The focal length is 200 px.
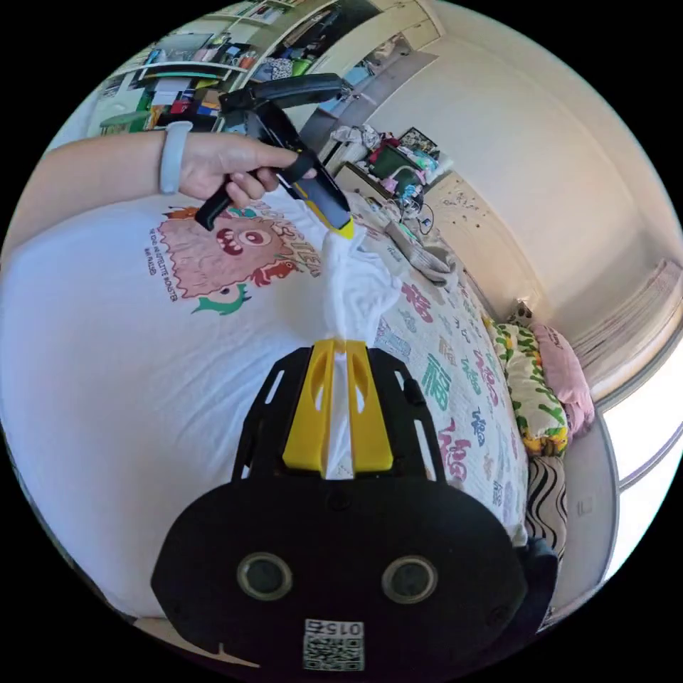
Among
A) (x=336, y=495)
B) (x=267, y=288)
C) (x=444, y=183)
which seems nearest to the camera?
(x=336, y=495)

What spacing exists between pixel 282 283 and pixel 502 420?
35.44 inches

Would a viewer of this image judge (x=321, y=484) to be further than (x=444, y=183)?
No

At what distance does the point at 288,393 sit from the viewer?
82mm

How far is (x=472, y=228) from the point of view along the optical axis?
1.609m

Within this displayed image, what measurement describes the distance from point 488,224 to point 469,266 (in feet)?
1.697

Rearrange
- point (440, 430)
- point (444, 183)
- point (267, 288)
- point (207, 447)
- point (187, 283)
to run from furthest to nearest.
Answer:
point (444, 183) → point (440, 430) → point (267, 288) → point (187, 283) → point (207, 447)

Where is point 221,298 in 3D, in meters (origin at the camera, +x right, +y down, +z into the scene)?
(-0.145, -0.057, 0.211)

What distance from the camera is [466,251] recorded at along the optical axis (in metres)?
1.736

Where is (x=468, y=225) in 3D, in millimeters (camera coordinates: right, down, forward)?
(1319, -1257, 1613)

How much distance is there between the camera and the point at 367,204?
0.915m

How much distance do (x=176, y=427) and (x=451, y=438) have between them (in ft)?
1.493

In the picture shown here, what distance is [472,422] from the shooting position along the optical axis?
1.408 feet

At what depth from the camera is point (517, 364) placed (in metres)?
1.032

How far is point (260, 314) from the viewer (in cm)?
23.3

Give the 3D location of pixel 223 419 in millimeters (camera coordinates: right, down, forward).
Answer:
(-111, 68, 159)

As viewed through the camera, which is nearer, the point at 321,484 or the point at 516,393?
the point at 321,484

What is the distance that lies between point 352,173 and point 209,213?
1.965 metres

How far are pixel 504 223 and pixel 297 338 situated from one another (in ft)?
8.119

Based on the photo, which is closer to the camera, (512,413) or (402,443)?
(402,443)

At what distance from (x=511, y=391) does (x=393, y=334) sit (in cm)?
112.4

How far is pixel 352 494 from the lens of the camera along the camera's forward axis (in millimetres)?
46

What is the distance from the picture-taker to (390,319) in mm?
415
